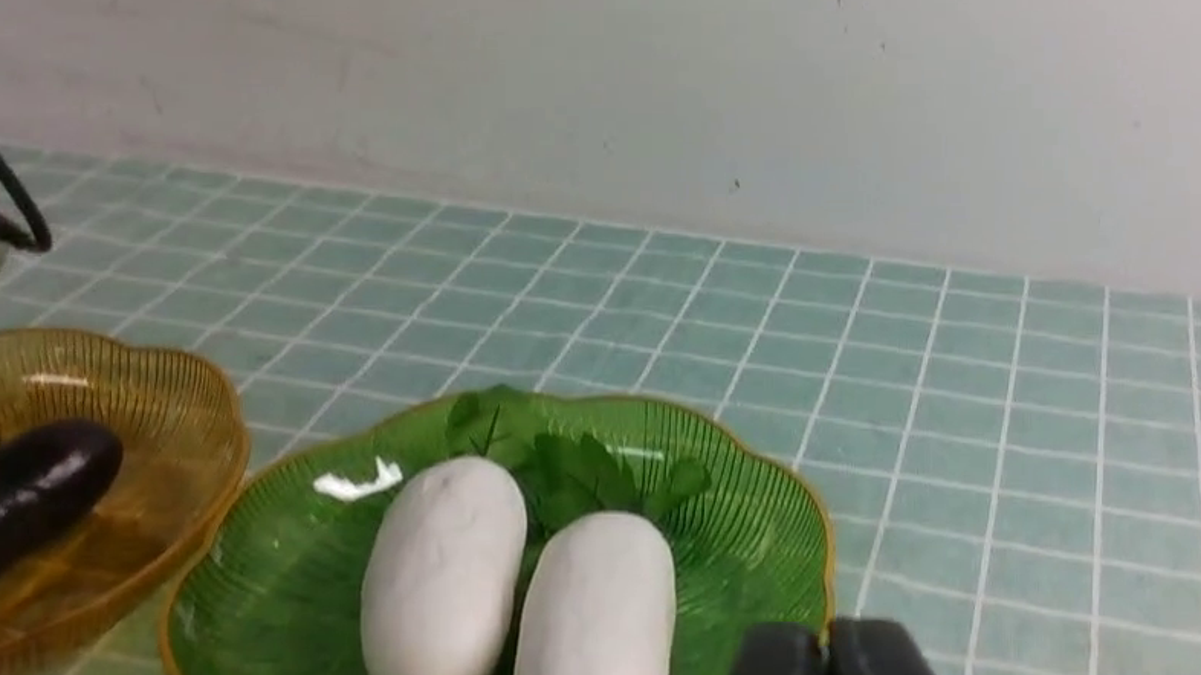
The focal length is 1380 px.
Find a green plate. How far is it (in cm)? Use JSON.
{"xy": [257, 625], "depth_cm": 55.1}
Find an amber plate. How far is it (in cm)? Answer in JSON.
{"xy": [26, 376], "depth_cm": 66.9}
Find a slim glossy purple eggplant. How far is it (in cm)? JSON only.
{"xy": [34, 487], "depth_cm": 59.4}
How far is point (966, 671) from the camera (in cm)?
55.7
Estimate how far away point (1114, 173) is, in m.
0.821
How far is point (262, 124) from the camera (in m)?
0.952
